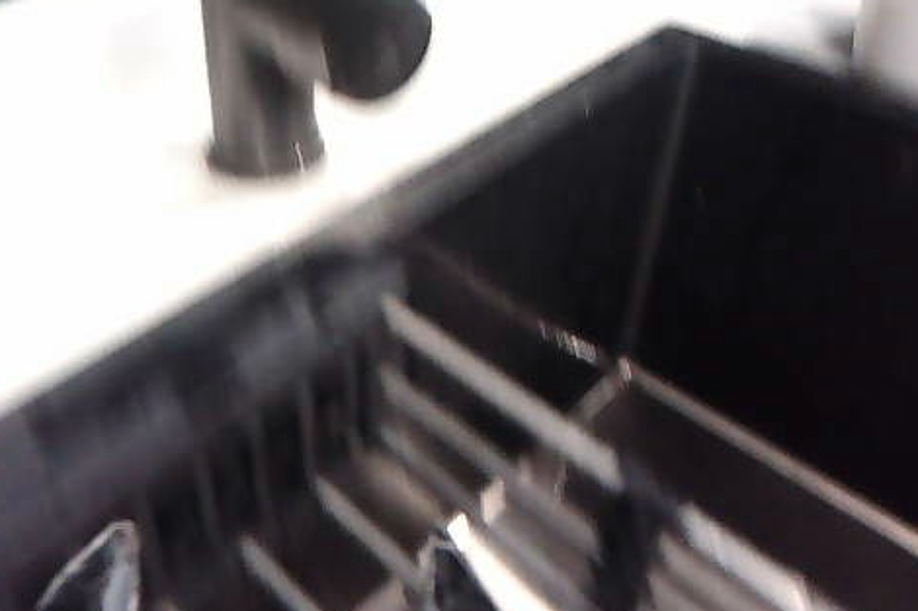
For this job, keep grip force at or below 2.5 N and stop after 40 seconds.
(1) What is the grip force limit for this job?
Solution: The grip force limit is 2.5 N.
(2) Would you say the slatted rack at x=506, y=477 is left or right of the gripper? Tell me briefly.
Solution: My answer: right.
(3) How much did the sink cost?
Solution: The photo can't tell me what the sink cost.
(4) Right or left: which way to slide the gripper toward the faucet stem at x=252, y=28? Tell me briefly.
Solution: Left, judging by the image.
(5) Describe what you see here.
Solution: A blurry view of a dark sink set in a white counter, with a dark faucet base beside it and a slatted rack inside.
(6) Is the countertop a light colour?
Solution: Yes, it's white.
